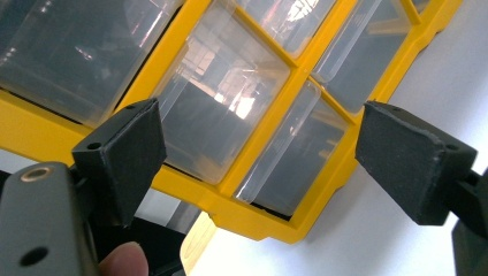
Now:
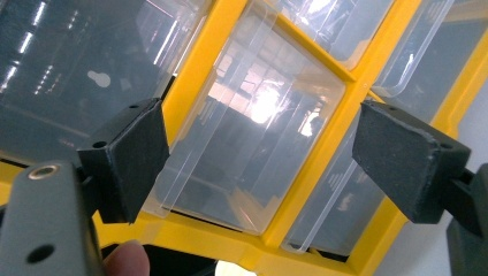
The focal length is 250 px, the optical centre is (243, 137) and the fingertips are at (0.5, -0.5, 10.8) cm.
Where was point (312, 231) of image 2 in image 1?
[258, 186]
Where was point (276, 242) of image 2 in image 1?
[229, 192]
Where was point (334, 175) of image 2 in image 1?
[277, 141]
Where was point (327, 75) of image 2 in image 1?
[278, 62]
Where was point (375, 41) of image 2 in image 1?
[315, 38]
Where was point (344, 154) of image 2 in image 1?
[286, 124]
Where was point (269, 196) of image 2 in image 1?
[223, 156]
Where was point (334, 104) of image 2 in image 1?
[280, 84]
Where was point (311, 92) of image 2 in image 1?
[263, 74]
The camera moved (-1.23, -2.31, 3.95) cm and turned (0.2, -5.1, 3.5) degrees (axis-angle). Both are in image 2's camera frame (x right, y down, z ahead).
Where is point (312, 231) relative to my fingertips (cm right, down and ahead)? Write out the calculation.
Match in image 1: (258, 186)
Lens distortion: small
Without the rotation = (258, 186) rotated by (-0.2, 5.1, -3.5) degrees = (284, 186)
Shift in y = 186 - 231 = -45 px
Pixels from centre = 186 - 137 = 49 px
Depth = (focal length · move down - pixels from centre · move ahead) / shift = (250 · (-2.31) - 49 · 3.95) / (-45) = (-577.5 - 193.55) / (-45) = -771.05 / (-45) = 17.1 cm
Right of the camera = (x - centre x) · depth / focal length = (312 - 243) · 17.1 / 250 = 4.7 cm
Down from the camera = (y - centre y) · depth / focal length = (231 - 137) · 17.1 / 250 = 6.4 cm
From the fingertips = (right, down, depth) - fingertips = (4.7, 6.4, 17.1) - (0.5, -0.5, 10.8) = (4.2, 6.9, 6.3) cm
Is that point where the fingertips would close? no
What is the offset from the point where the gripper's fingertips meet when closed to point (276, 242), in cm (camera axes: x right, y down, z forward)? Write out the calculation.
Match in image 1: (229, 192)
Lens distortion: small
Without the rotation = (229, 192) rotated by (-0.2, 5.1, -3.5) degrees = (255, 193)
Shift in y = 193 - 242 = -49 px
Pixels from centre = 193 - 137 = 56 px
Depth = (focal length · move down - pixels from centre · move ahead) / shift = (250 · (-2.31) - 56 · 3.95) / (-49) = (-577.5 - 221.2) / (-49) = -798.7 / (-49) = 16.3 cm
Right of the camera = (x - centre x) · depth / focal length = (276 - 243) · 16.3 / 250 = 2.2 cm
Down from the camera = (y - centre y) · depth / focal length = (242 - 137) · 16.3 / 250 = 6.8 cm
From the fingertips = (right, down, depth) - fingertips = (2.2, 6.8, 16.3) - (0.5, -0.5, 10.8) = (1.7, 7.3, 5.5) cm
Is that point where the fingertips would close? no
